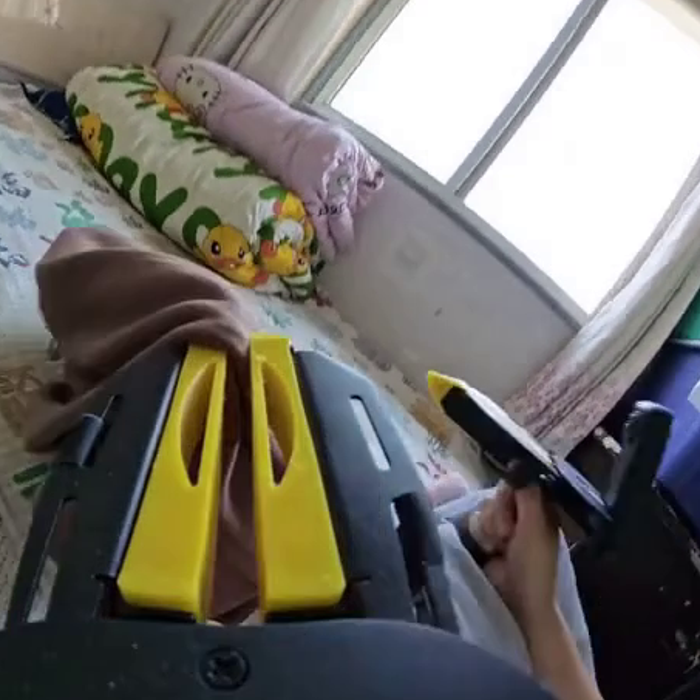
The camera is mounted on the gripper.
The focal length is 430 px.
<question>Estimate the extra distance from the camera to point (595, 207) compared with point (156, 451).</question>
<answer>roughly 127.4 cm</answer>
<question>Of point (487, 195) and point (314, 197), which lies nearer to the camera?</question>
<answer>point (314, 197)</answer>
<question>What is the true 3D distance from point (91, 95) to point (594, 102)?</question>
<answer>roughly 166.4 cm</answer>
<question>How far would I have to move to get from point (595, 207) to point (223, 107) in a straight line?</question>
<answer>roughly 124.6 cm</answer>
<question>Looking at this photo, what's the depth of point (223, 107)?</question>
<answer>roughly 104.0 cm</answer>
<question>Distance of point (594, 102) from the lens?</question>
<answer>roughly 129.6 cm</answer>
